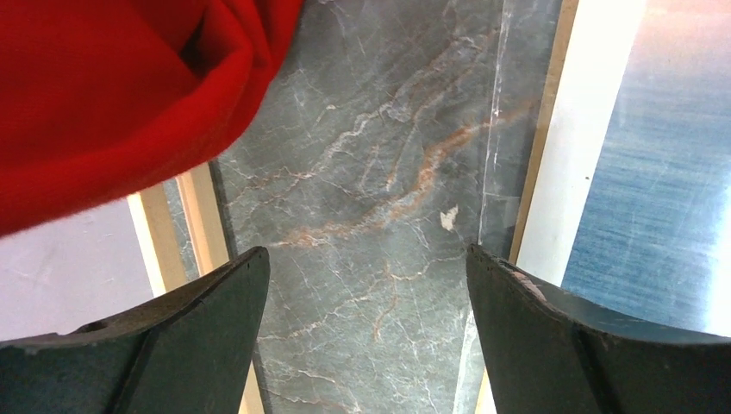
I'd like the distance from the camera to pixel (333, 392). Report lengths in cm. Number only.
20.9
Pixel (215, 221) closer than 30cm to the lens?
Yes.
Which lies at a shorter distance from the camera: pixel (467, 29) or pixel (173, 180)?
pixel (467, 29)
